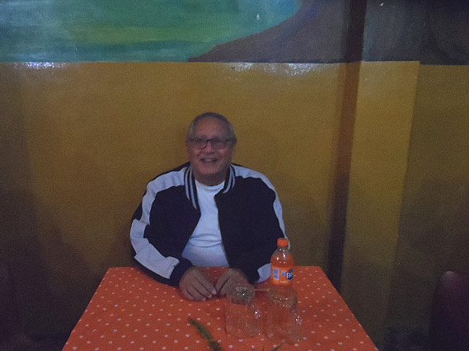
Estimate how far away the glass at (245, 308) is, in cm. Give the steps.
Opposite edges: (243, 284), (242, 338)
Real size ≈ 13.5 cm
Size in pixels = √((243 − 242)² + (338 − 284)²) = 54 px
Focal length ≈ 370 px
Distance from the camera = focal length × real size ÷ size in pixels = 370 × 13.5 ÷ 54 = 92.5 cm
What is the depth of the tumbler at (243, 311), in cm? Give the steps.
Opposite edges: (243, 284), (243, 338)
Real size ≈ 13.5 cm
Size in pixels = 338 − 284 = 54 px
Distance from the camera = focal length × real size ÷ size in pixels = 370 × 13.5 ÷ 54 = 92.5 cm
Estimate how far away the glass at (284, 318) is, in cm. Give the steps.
Opposite edges: (285, 286), (282, 342)
Real size ≈ 13.6 cm
Size in pixels = √((285 − 282)² + (342 − 286)²) = 56 px
Distance from the camera = focal length × real size ÷ size in pixels = 370 × 13.6 ÷ 56 = 89.9 cm
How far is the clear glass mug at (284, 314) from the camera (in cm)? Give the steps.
Opposite edges: (284, 286), (284, 342)
Real size ≈ 13.7 cm
Size in pixels = 342 − 286 = 56 px
Distance from the camera = focal length × real size ÷ size in pixels = 370 × 13.7 ÷ 56 = 90.5 cm
